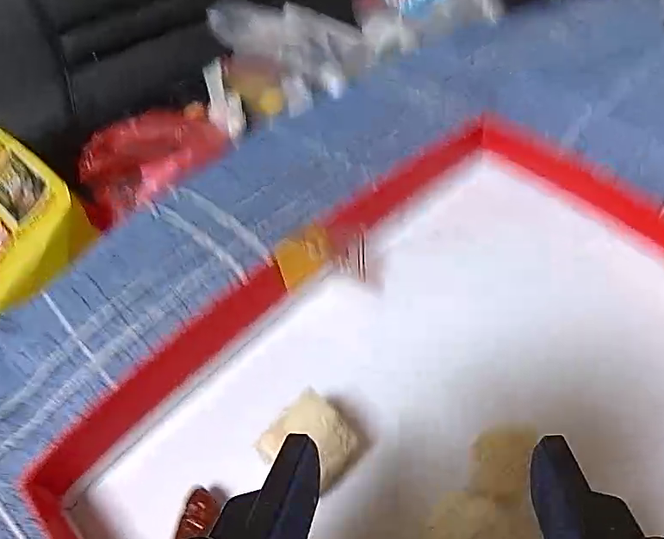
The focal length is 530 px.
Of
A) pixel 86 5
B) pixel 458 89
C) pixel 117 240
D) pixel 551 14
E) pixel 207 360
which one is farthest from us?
pixel 86 5

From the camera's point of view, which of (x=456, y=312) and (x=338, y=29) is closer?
(x=456, y=312)

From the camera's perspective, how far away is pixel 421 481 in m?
0.16

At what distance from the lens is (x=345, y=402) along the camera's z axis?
181 millimetres

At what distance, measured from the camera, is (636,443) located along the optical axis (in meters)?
0.16

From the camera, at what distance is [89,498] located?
16.2cm

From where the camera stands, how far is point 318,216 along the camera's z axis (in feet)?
0.78

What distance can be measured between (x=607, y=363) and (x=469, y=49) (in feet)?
0.83

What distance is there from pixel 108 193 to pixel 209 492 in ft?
1.92

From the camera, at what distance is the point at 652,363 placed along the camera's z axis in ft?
0.58

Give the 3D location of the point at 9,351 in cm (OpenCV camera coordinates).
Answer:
(-14.3, 3.2, 20.0)

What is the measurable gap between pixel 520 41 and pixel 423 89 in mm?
112

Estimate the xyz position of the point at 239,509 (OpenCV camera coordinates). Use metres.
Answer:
(-0.018, 0.042, 0.088)

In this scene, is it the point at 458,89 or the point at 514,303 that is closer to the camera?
the point at 514,303

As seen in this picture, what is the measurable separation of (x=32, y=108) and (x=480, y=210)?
85.5 cm

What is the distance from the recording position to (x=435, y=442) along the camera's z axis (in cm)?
16.8

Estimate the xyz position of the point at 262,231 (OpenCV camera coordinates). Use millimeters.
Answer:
(-31, -17, 232)

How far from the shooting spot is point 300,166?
26.5 cm

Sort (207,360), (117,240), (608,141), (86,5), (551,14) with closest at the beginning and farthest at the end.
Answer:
(207,360), (117,240), (608,141), (551,14), (86,5)

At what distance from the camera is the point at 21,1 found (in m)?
0.72

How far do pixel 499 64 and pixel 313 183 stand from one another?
173 millimetres

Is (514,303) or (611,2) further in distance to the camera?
(611,2)

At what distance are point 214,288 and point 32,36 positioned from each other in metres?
0.84
